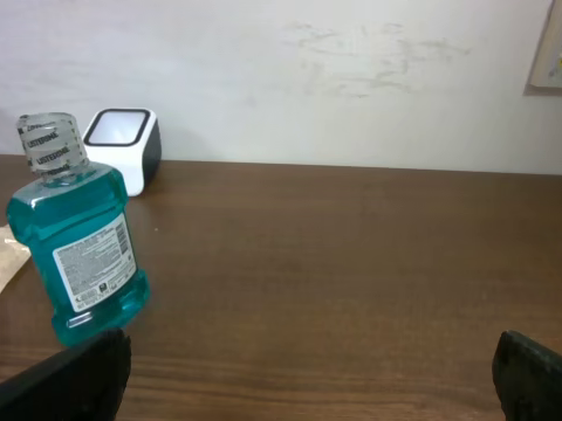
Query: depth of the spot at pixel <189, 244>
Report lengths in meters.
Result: Looks like 0.434 meters.
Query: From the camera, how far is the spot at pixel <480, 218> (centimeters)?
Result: Around 48.4 centimeters.
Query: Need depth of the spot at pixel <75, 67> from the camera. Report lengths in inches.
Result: Approximately 23.2 inches.
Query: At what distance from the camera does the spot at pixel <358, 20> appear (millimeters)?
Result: Looks like 524 millimeters.
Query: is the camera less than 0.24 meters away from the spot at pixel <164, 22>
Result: No
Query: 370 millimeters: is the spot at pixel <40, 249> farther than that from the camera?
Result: No
